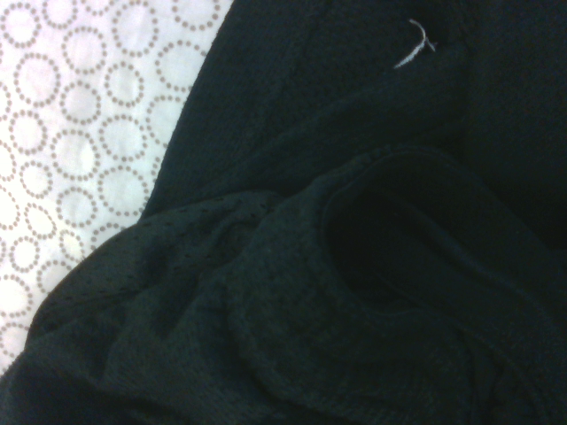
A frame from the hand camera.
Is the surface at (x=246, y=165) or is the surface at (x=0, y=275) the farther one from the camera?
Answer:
the surface at (x=0, y=275)
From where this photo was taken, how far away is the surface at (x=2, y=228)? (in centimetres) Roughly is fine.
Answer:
20 centimeters
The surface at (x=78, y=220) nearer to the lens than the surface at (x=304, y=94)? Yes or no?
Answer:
no
